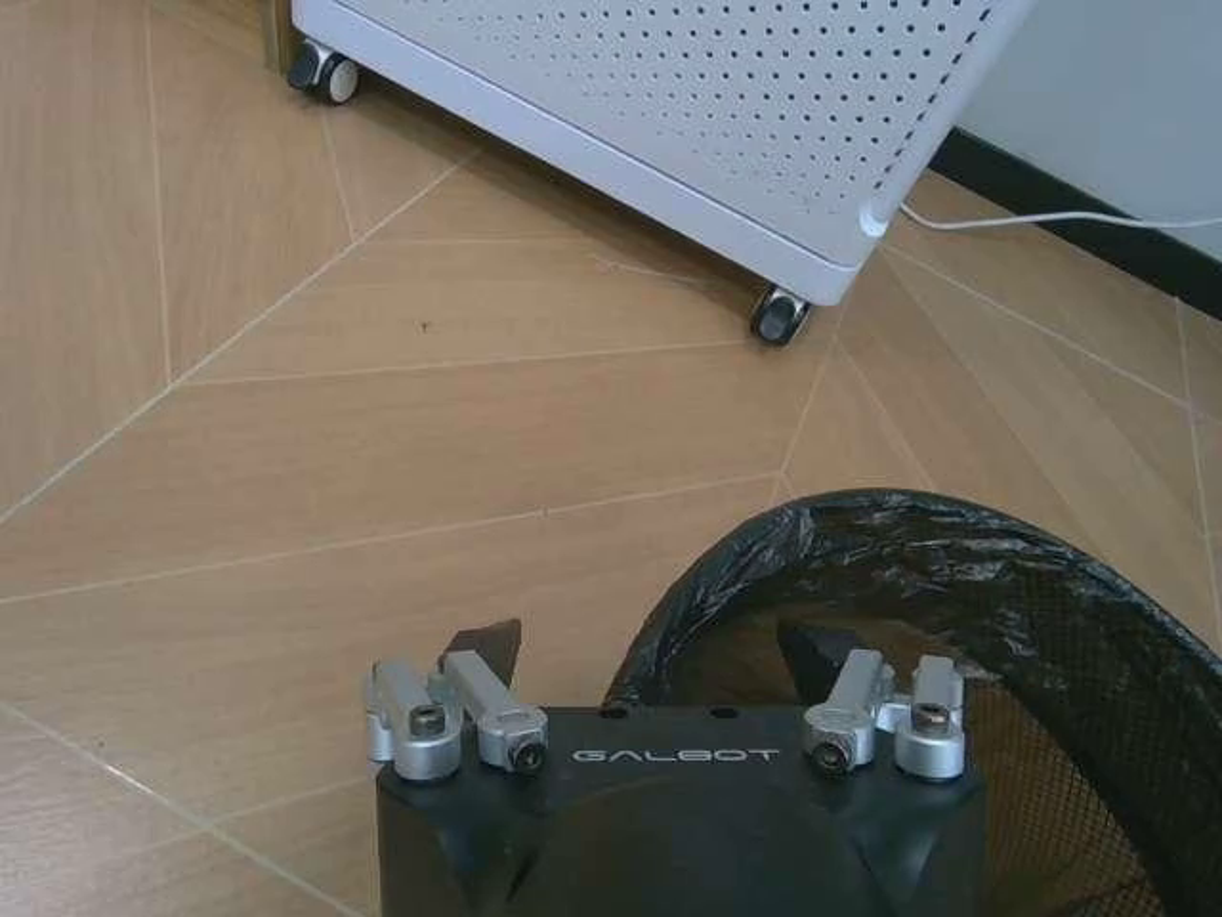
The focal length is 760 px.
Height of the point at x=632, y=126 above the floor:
4.9 inches
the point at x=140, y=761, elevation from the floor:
0.0 inches
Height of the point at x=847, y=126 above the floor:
7.9 inches
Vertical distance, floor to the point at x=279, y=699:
0.0 inches
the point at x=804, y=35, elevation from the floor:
9.5 inches
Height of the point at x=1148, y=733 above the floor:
9.0 inches
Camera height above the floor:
17.2 inches
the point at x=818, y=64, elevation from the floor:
9.0 inches
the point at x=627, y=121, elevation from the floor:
5.0 inches
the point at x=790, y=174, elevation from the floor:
5.9 inches
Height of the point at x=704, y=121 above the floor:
6.1 inches
